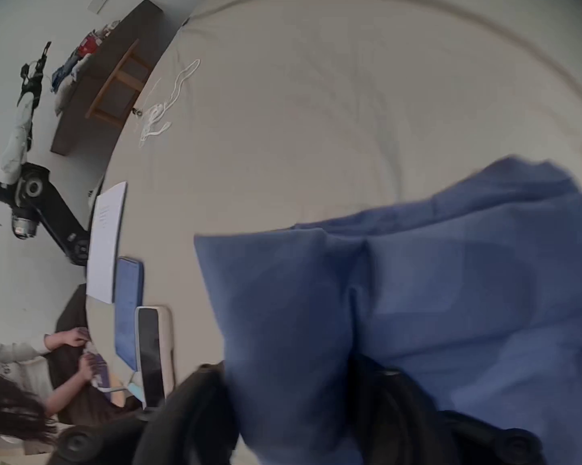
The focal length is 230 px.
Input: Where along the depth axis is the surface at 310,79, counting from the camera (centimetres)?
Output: 18.5 cm
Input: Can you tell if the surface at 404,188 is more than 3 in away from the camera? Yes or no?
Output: yes
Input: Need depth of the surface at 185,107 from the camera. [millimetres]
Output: 289 mm
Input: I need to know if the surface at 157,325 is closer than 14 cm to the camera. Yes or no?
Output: no
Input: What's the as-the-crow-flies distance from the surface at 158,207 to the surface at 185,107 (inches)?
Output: 6.2 in
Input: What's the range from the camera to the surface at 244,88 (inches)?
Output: 9.0 in
